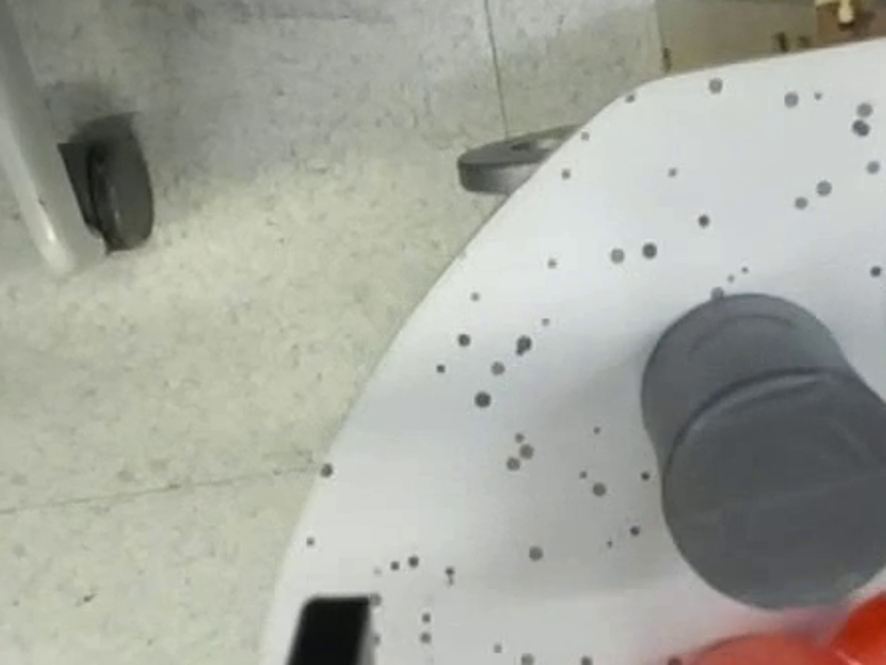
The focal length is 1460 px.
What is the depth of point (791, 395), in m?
0.242
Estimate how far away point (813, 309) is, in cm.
29.0
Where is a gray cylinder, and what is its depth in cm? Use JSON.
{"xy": [781, 444], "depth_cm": 24.5}
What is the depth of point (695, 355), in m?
0.274
